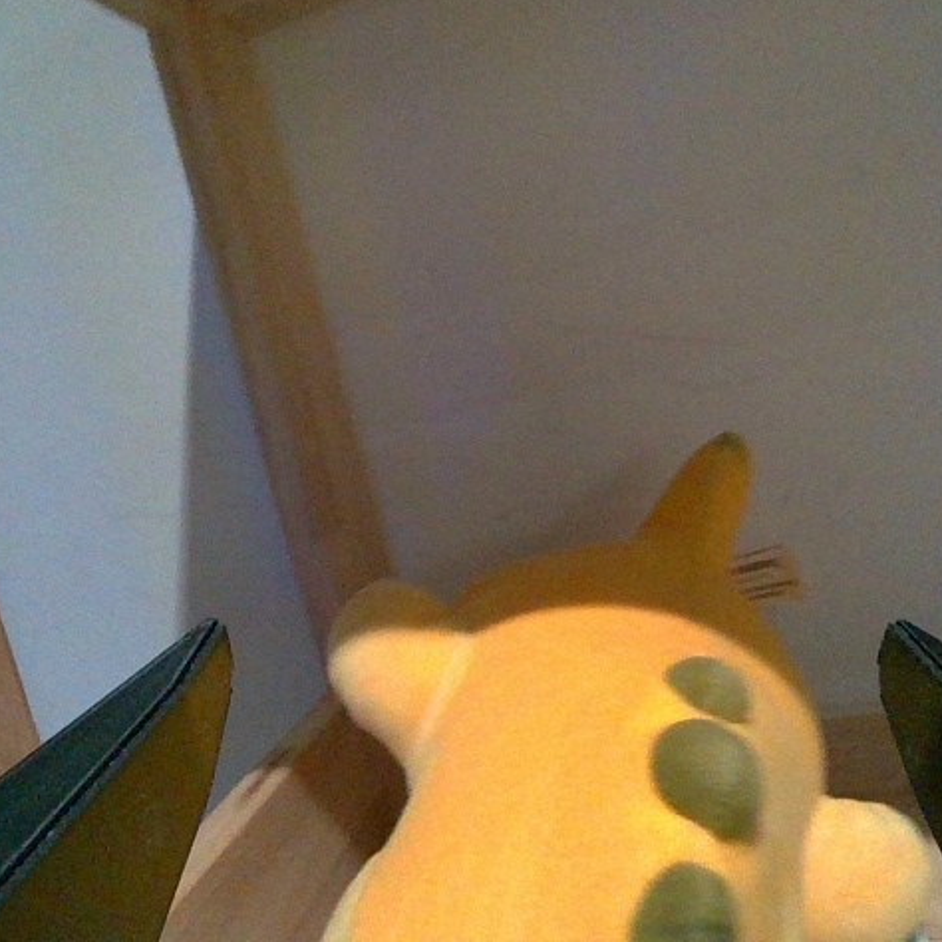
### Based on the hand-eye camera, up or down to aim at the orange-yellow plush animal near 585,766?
Down.

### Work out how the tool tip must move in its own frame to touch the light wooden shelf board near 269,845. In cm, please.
7.8 cm left; 16.2 cm down; 8.4 cm forward.

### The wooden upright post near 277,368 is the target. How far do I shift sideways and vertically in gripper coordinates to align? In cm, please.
10.0 cm left; 6.4 cm down.

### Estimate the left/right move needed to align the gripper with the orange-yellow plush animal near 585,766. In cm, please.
1.1 cm right.

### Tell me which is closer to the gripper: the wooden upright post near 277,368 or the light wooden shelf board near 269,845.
The light wooden shelf board.

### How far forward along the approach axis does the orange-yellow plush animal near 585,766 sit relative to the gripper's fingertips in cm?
~2.6 cm.

